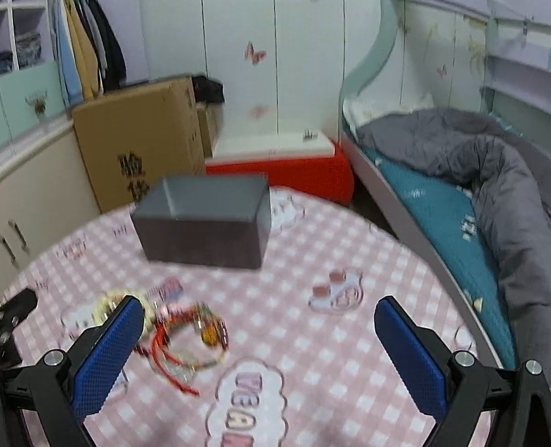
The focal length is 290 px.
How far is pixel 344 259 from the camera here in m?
0.32

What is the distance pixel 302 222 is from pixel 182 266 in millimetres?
161

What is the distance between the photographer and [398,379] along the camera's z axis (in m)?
0.19

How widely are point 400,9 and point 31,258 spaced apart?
2140mm

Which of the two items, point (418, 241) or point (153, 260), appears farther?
point (418, 241)

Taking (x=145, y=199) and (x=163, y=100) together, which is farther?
(x=163, y=100)

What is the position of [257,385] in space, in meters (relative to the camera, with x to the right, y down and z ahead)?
(-0.012, 0.128, 0.200)

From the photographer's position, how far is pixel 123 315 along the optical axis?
0.09 meters

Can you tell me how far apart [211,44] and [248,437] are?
1671mm

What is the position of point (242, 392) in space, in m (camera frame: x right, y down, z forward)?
(-0.024, 0.132, 0.195)

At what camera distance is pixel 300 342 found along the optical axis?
233 millimetres

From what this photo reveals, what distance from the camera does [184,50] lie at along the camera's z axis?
4.376ft

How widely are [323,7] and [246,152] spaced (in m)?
0.96

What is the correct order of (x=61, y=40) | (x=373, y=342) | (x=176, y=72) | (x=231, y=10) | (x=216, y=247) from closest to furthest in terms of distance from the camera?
1. (x=373, y=342)
2. (x=216, y=247)
3. (x=61, y=40)
4. (x=231, y=10)
5. (x=176, y=72)

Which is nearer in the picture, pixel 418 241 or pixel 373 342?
pixel 373 342

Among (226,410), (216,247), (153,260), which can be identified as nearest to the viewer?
(226,410)

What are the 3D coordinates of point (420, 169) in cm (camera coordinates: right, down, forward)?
(61.4, -22.2, 108.1)

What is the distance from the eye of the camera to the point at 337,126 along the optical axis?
167.7 cm

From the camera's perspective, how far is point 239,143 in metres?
1.56

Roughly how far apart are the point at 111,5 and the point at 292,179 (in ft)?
4.67

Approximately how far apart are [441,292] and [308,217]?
197 mm

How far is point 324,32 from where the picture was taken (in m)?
1.34

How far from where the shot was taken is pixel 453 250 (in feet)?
2.35
